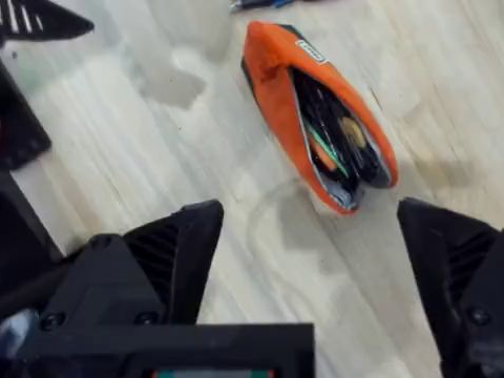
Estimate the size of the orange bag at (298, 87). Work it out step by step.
Actual span ~ 20.3 cm
Edge pixels: (257, 22), (359, 181)
Apparent span = sqrt((359 - 257)**2 + (181 - 22)**2) = 189 px
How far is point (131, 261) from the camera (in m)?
0.132
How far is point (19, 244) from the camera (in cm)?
146.0
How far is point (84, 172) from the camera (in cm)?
49.0
